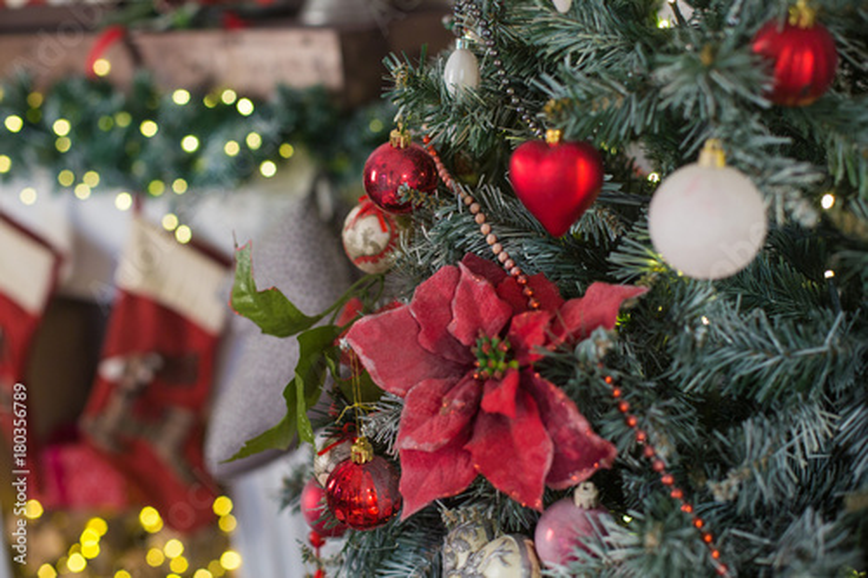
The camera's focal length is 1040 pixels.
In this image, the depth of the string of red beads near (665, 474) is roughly 66.6 cm.
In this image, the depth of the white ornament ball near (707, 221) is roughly 59.8 cm.
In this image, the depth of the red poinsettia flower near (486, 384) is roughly 69.2 cm.
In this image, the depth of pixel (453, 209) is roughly 78.6 cm.
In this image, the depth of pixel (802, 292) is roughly 74.4 cm.
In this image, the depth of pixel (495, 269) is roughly 74.7 cm.
